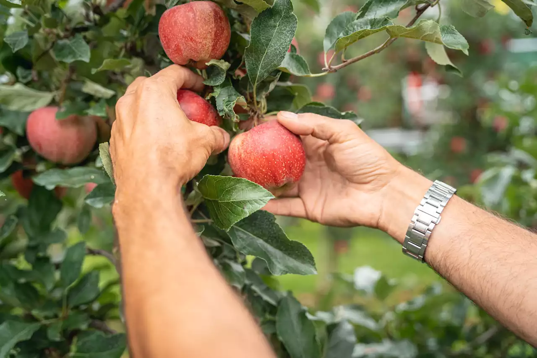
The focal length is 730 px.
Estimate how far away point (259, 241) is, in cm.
60.6
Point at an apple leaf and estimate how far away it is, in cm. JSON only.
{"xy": [272, 244], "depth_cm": 60.8}
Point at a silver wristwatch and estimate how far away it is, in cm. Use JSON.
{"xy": [426, 218], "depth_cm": 67.6}
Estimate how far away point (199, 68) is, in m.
0.609
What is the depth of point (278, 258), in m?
0.603
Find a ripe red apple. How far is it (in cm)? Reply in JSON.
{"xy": [268, 156], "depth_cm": 59.4}
